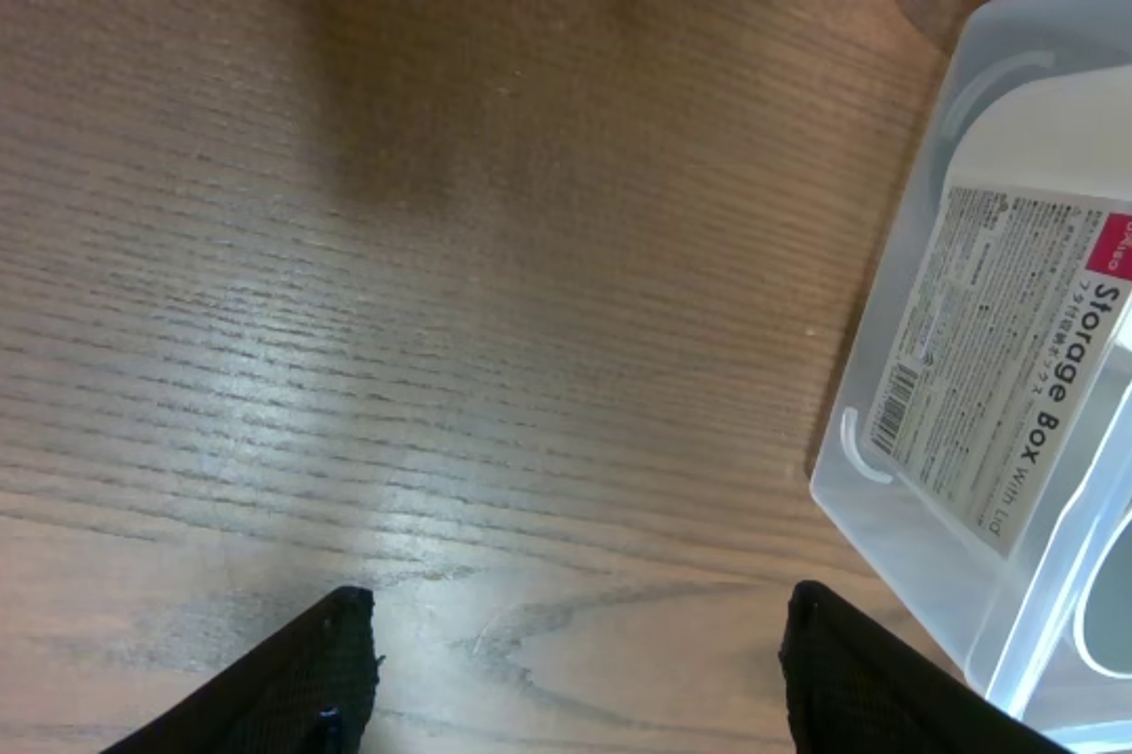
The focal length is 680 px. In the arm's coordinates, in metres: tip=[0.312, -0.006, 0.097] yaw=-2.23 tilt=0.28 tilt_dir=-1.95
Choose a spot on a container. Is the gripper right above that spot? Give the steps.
Container: at (1074, 156)
Spot straight below the gripper: (467, 362)
Gap right in the picture ≈ 0.126 m
Gap up in the picture ≈ 0.060 m
Picture right, in the arm's axes = (cos(yaw), sin(yaw)) = (cos(-2.23), sin(-2.23)) = (-0.612, -0.790)
Picture up, in the arm's axes = (-sin(yaw), cos(yaw)) = (0.790, -0.612)
Move = gap right · picture right + gap up · picture up = 0.126 · (-0.612, -0.790) + 0.060 · (0.790, -0.612) = (-0.030, -0.136) m
New position = tip + move = (0.312, -0.006) + (-0.030, -0.136) = (0.282, -0.142) m
Distance to move = √((-0.030)² + (-0.136)²) = 0.139 m
Lined up (within 0.02 m)? 0.139 ≥ 0.02, so no
